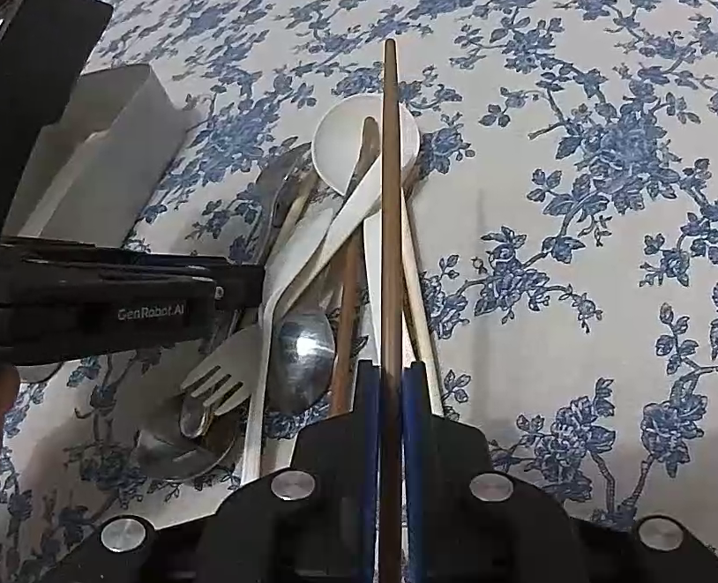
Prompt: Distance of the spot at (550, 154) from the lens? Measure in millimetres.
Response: 255 millimetres

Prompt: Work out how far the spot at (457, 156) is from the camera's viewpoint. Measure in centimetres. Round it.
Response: 27 centimetres

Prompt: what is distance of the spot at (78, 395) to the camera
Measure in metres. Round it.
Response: 0.25 metres

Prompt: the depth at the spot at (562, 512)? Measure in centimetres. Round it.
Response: 7 centimetres

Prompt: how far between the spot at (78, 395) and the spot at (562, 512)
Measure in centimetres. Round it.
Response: 25 centimetres

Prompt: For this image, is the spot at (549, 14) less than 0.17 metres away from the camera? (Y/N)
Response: N

